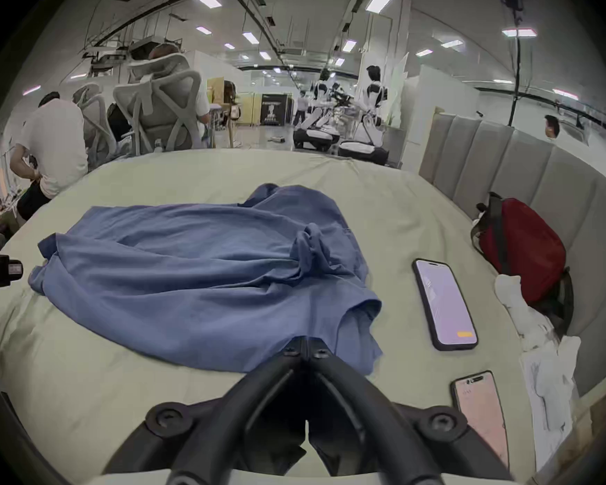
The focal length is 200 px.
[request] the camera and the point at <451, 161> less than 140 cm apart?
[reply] yes
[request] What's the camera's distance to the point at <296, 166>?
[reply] 64.9 cm
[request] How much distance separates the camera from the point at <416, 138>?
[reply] 226.5 cm
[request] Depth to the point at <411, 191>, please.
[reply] 59.7 cm
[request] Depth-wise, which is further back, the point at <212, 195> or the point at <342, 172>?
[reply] the point at <342, 172>
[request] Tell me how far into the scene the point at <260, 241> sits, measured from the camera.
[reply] 28.6 cm
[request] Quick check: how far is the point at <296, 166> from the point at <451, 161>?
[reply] 61.4 cm
